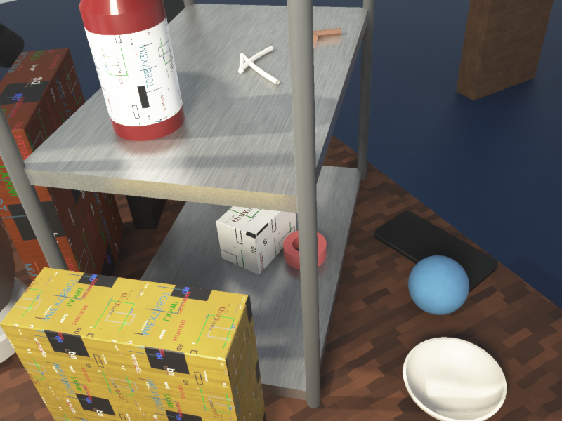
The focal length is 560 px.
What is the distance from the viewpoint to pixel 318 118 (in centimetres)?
49.9

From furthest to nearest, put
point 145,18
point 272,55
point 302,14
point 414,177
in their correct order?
point 414,177
point 272,55
point 145,18
point 302,14

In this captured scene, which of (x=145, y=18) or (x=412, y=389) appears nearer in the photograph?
(x=145, y=18)

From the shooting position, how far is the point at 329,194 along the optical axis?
0.827 meters

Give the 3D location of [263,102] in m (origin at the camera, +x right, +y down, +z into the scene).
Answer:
(-0.016, -0.104, 0.530)

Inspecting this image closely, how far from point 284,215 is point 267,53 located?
204 mm

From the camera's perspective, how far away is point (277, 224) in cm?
70.3

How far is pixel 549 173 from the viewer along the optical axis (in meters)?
2.307

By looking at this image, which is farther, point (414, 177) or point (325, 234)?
point (414, 177)

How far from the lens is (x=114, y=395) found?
0.430 metres

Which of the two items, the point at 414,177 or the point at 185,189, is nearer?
the point at 185,189

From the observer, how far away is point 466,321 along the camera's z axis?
64.7cm

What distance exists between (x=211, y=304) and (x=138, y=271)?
366 millimetres

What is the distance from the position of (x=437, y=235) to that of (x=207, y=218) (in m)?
0.321

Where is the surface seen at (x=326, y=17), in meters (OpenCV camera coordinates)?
(0.057, -0.241, 0.696)

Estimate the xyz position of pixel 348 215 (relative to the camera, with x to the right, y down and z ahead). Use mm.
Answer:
(96, 7, 785)

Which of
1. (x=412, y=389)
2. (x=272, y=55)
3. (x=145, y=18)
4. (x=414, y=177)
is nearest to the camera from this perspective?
(x=145, y=18)

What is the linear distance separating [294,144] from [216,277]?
36.2 cm

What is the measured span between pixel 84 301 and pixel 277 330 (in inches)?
10.61

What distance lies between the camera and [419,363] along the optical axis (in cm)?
59.4

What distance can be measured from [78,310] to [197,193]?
4.84 inches

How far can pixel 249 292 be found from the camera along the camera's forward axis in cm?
68.1

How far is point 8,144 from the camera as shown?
1.453 feet
